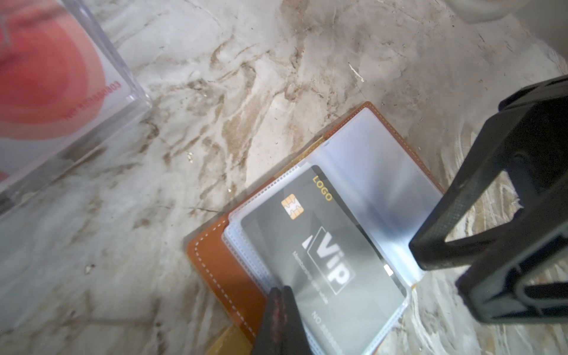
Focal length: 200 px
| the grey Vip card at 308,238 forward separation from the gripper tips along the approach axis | 21 millimetres |
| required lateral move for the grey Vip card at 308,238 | Right |
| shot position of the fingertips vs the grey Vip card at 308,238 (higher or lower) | Lower |
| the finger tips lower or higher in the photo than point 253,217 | Lower |
